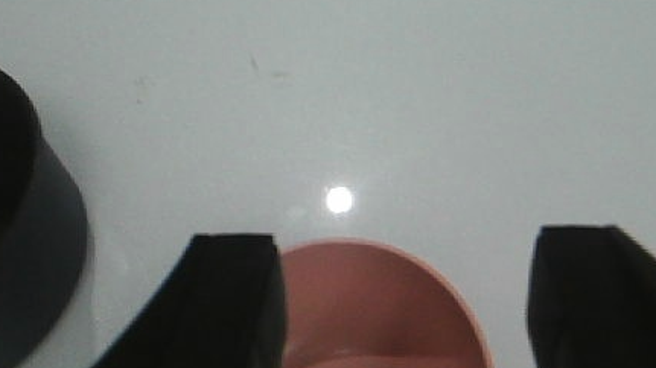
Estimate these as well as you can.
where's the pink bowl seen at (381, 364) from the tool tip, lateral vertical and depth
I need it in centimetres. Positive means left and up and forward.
(1, -18, 19)
